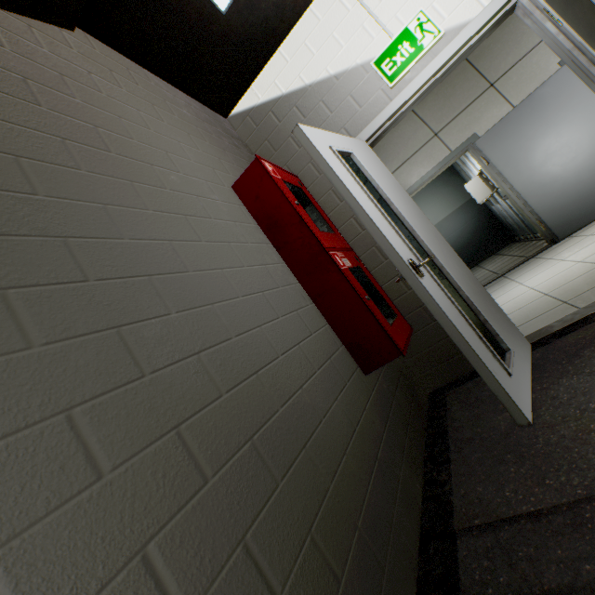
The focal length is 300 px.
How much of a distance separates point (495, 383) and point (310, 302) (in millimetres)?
1110

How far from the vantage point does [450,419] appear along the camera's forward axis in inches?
79.9

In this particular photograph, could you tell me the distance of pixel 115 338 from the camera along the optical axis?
2.76ft

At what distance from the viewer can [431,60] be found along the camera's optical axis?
2.29m

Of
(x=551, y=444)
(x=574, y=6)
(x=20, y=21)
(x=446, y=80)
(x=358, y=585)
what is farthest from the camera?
(x=446, y=80)

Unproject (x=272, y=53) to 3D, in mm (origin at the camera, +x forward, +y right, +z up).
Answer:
(2781, -230, 2281)

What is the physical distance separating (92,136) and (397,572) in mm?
2152

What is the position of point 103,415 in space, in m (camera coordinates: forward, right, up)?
(0.71, -0.46, -0.28)

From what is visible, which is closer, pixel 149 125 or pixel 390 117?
pixel 149 125

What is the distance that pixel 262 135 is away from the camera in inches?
117

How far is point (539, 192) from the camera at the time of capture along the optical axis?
14.9 ft

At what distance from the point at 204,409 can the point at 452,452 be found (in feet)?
4.98

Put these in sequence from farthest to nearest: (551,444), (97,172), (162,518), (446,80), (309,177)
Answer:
(446,80)
(309,177)
(551,444)
(97,172)
(162,518)

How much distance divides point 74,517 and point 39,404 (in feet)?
0.78

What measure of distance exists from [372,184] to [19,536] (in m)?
2.21

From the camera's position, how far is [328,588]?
87 cm

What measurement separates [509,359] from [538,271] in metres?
2.96

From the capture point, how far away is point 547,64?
174 inches

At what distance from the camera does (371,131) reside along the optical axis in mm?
2510

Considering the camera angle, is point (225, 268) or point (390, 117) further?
point (390, 117)

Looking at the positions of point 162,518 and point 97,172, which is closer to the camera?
point 162,518

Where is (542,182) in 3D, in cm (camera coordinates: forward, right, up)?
(451, 372, 174)

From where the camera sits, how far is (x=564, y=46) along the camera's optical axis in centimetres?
199
